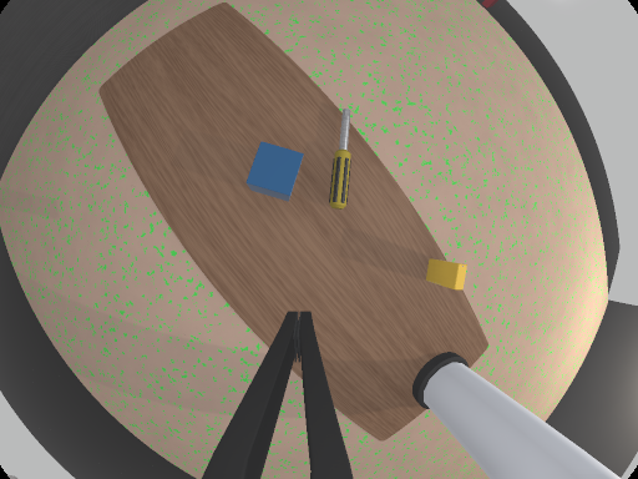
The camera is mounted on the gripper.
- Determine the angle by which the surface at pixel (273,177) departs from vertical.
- 90 deg
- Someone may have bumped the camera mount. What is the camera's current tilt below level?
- 81 deg
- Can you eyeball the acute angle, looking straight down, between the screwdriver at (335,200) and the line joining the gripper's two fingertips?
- 84 deg
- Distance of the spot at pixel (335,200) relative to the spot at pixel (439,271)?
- 14 cm
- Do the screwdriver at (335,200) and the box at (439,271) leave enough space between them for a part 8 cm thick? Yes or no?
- Yes
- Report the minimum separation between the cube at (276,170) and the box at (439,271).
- 18 cm
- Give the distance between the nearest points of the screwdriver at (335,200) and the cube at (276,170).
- 3 cm
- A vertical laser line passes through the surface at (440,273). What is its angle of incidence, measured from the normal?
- 90 deg
